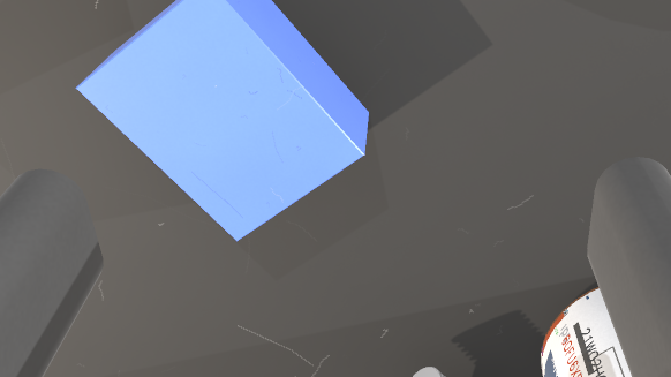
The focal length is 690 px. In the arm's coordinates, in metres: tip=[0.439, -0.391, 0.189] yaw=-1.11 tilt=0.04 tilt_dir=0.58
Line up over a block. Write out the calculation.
Block: pixel (231, 102)
Going straight down, the gripper lands at: (372, 1)
Gap right in the picture ~ -0.039 m
Gap up in the picture ~ -0.020 m
Picture right, in the arm's axes = (cos(yaw), sin(yaw)) = (cos(-1.11), sin(-1.11)) = (0.445, -0.896)
Picture up, in the arm's axes = (-sin(yaw), cos(yaw)) = (0.896, 0.445)
Move = gap right * picture right + gap up * picture up = -0.039 * (0.445, -0.896) + (-0.020) * (0.896, 0.445) = (-0.035, 0.026) m
Target = tip + move = (0.439, -0.391) + (-0.035, 0.026) = (0.404, -0.365) m
Distance to move = sqrt((-0.035)**2 + 0.026**2) = 0.044 m
Lined up to begin with (within 0.02 m)? 0.044 >= 0.02, so no
